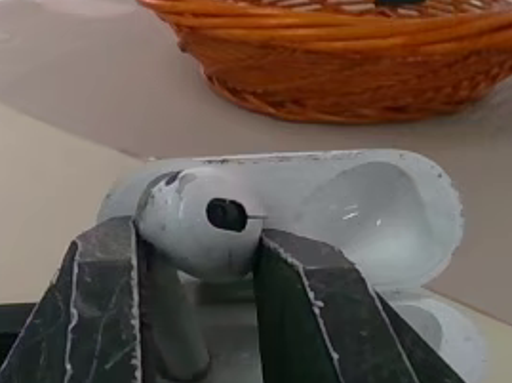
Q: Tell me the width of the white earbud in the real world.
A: 1.7 centimetres
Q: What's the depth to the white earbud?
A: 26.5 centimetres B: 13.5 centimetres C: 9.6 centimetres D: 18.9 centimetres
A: C
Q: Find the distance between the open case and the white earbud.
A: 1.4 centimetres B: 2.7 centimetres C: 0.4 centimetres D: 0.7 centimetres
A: B
